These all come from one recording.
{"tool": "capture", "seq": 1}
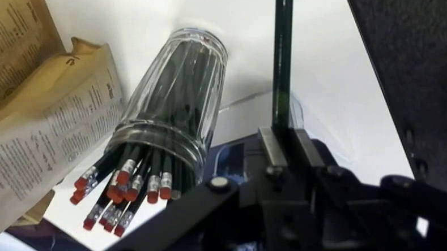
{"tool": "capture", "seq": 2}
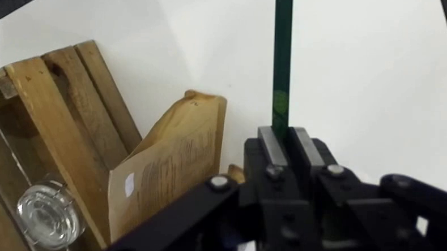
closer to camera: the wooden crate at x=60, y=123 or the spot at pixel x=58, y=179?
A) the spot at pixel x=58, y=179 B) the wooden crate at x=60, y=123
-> B
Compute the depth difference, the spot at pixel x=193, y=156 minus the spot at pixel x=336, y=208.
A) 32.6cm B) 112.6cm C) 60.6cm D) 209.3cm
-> A
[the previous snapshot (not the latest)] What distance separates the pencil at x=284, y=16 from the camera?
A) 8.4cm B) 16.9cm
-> B
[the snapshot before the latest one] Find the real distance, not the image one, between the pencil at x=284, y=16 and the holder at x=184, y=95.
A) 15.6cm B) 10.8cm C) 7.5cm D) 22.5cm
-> A
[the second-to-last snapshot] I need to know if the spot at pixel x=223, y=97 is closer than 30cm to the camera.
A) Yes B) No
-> B
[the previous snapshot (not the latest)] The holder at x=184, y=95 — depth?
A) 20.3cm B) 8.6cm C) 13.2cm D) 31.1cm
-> D
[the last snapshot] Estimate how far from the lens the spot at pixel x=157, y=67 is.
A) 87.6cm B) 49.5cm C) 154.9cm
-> B
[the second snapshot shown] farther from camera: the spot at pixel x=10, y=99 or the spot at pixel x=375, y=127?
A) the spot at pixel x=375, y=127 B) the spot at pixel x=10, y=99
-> B
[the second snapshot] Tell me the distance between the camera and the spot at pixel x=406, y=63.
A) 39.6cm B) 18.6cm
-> A
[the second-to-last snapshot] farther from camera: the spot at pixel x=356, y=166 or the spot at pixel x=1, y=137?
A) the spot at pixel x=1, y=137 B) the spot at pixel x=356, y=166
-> B
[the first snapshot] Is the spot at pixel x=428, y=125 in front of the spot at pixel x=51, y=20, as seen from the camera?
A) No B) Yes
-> A
